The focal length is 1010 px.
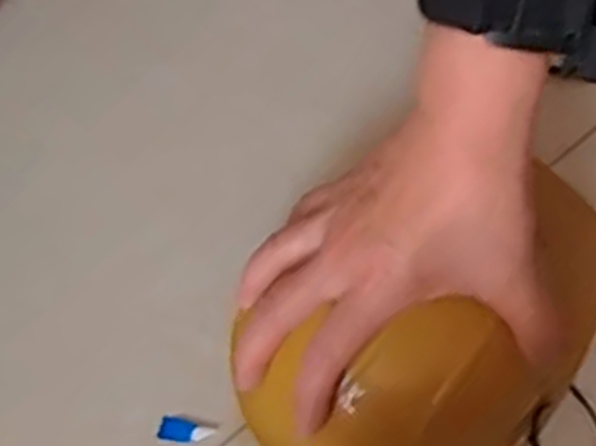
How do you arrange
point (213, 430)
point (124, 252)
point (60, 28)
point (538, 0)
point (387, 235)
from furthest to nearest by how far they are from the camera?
point (60, 28)
point (124, 252)
point (213, 430)
point (387, 235)
point (538, 0)

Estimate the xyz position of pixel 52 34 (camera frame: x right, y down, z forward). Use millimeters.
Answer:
(-150, -115, 613)

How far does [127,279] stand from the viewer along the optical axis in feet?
1.808

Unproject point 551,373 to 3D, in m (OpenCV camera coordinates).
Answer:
(0.125, 0.075, 0.507)

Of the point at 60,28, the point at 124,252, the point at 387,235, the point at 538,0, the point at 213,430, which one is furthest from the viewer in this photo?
the point at 60,28

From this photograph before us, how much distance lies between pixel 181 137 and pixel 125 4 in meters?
0.100

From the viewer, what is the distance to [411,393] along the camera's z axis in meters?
0.466

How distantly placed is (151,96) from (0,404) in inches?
8.03

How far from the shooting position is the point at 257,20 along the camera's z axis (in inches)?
24.69

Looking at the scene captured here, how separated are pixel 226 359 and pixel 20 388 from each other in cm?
11.2

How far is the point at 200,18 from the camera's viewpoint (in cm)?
62.8

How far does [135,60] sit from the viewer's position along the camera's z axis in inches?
24.22

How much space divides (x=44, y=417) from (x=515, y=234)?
259 mm

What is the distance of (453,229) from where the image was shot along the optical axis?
1.426 ft

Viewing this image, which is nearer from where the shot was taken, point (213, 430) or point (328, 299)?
point (328, 299)

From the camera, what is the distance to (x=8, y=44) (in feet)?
1.988

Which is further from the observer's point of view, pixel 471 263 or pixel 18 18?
pixel 18 18

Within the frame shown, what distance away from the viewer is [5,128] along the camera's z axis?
58.6cm

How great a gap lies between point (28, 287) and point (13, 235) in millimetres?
34

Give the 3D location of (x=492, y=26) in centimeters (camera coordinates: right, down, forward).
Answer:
(7.3, -7.4, 38.9)

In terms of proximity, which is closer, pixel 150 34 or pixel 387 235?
pixel 387 235

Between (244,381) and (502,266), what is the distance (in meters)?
0.139

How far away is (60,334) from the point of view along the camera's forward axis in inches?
21.20
